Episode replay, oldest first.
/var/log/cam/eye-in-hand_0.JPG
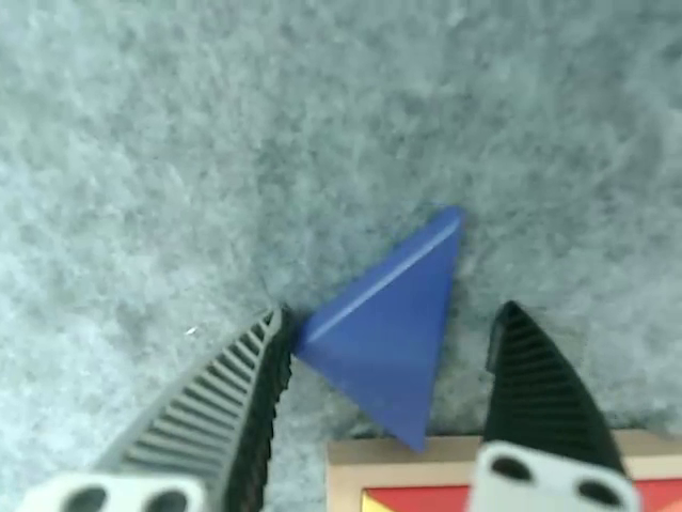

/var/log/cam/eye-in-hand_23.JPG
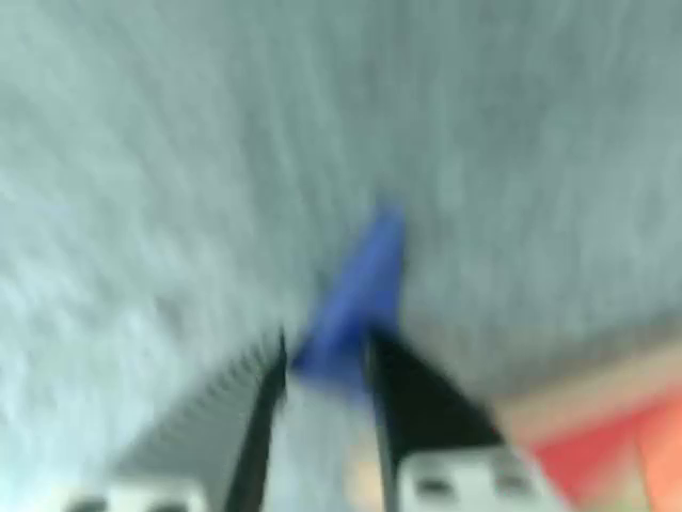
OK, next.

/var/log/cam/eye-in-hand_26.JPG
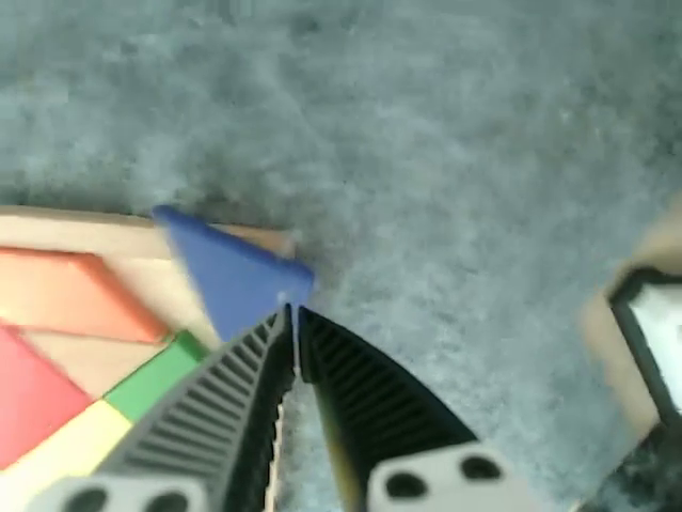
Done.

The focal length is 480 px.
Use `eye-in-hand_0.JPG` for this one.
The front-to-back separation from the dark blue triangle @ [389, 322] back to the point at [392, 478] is 2.1 centimetres.
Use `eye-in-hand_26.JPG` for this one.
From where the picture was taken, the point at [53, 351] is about 15.1 centimetres away.
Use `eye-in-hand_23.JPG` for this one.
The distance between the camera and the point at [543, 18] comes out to 8.6 centimetres.
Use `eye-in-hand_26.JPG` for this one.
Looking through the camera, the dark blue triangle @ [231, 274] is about 13.6 centimetres away.
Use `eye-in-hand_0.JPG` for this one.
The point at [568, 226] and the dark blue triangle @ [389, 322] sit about 4.3 centimetres from each other.
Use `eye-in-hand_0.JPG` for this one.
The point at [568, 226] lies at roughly 10.3 centimetres from the camera.
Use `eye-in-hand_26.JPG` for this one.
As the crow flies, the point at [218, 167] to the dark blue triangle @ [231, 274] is 3.2 centimetres.
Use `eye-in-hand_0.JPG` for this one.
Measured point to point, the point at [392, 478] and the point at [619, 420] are 6.3 centimetres apart.
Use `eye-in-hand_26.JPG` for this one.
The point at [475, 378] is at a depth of 16.7 centimetres.
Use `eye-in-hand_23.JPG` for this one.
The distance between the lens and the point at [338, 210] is 10.4 centimetres.
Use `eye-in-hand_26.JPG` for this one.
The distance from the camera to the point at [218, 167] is 14.1 centimetres.
